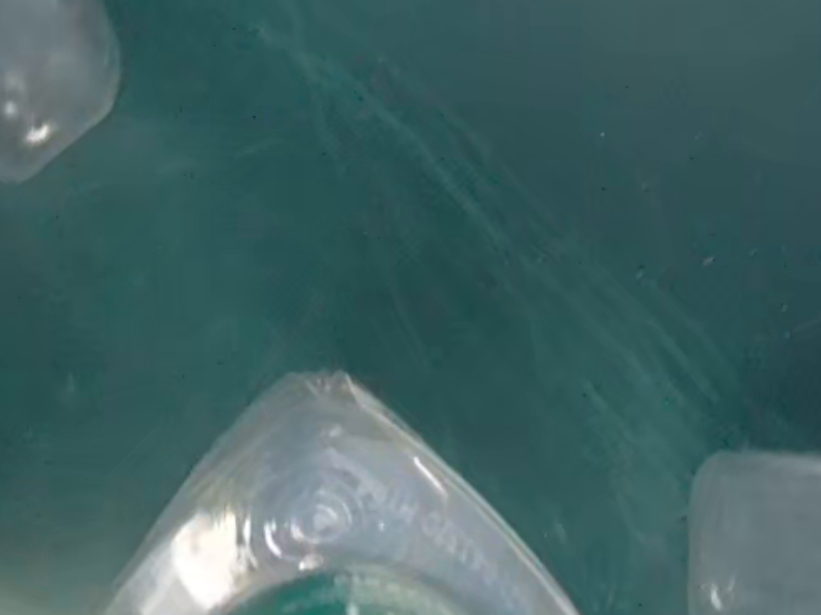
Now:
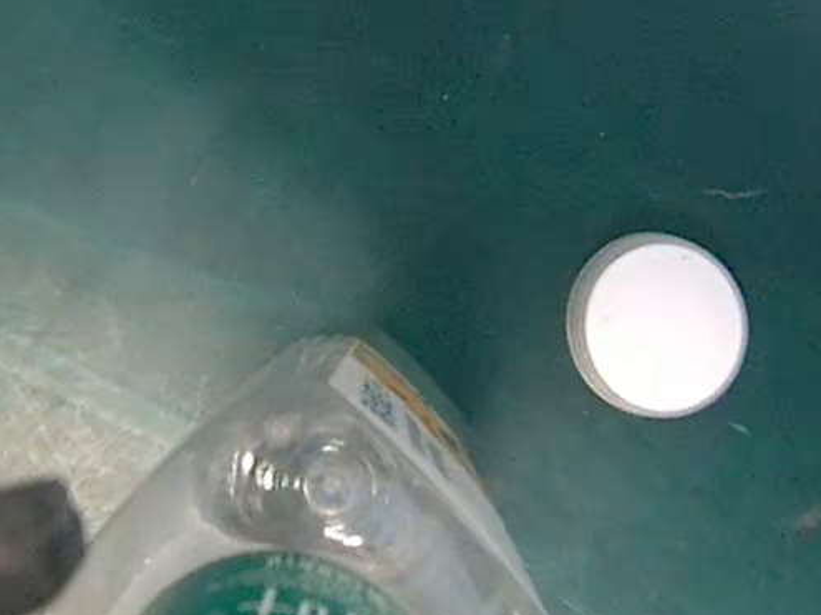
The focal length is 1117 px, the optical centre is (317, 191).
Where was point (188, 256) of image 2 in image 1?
out of view
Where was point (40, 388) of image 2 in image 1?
out of view
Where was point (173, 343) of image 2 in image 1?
out of view
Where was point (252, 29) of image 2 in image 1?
out of view
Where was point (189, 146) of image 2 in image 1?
out of view
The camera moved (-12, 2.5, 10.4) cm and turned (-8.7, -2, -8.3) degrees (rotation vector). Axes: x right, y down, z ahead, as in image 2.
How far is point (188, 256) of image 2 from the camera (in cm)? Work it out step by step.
In image 1: out of view, so can't triangulate
Estimated depth ≈ 28.0 cm
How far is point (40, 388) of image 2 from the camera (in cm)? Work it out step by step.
In image 1: out of view, so can't triangulate
Estimated depth ≈ 27.8 cm
